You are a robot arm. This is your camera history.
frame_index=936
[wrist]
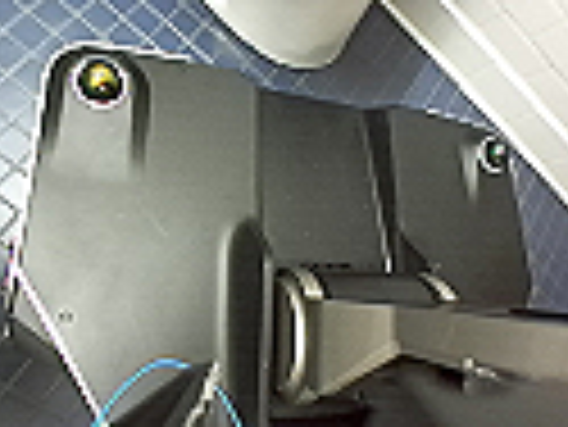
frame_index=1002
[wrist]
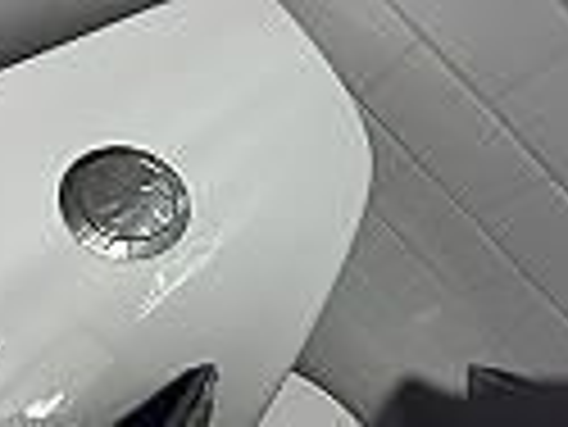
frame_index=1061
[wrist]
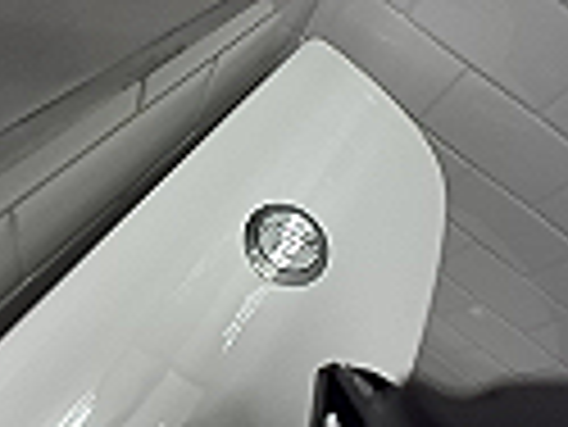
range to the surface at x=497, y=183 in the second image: 398 millimetres
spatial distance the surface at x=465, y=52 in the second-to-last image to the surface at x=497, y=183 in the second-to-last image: 127 millimetres
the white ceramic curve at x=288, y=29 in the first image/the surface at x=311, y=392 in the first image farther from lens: the white ceramic curve at x=288, y=29 in the first image
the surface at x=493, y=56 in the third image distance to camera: 427 millimetres
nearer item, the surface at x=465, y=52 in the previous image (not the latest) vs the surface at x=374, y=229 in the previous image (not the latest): the surface at x=465, y=52 in the previous image (not the latest)
